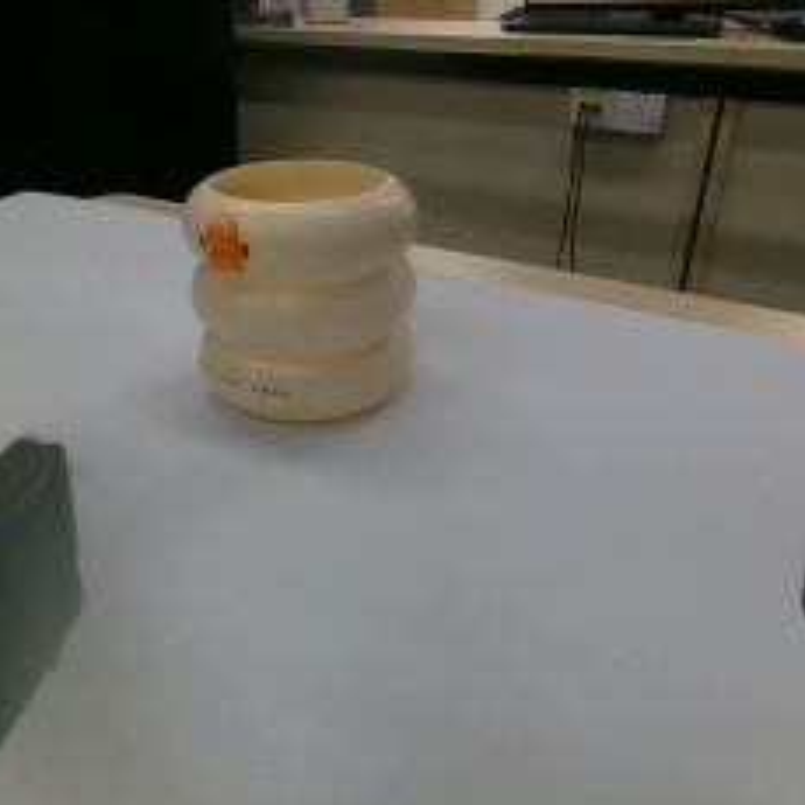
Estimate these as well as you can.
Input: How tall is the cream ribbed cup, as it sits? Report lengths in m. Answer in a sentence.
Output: Its top is 0.098 metres up.
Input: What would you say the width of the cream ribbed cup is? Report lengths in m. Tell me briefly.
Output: Best guess: 0.096 metres.
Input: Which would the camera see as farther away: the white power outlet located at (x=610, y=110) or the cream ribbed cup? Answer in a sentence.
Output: The white power outlet is the more distant one.
